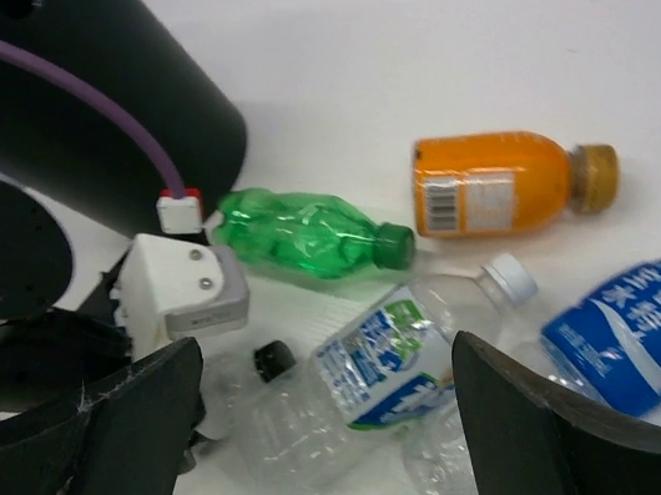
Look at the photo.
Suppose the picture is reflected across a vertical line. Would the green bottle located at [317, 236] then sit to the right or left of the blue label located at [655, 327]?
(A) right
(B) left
(A) right
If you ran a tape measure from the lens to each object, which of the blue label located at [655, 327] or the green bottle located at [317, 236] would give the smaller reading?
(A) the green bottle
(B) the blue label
(B) the blue label
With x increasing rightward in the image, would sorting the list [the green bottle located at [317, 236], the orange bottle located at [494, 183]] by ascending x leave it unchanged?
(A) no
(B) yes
(B) yes
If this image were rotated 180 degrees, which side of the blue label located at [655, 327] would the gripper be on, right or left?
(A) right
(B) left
(A) right
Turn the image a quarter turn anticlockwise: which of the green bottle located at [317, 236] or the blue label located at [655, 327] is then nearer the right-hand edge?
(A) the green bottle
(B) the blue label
(B) the blue label
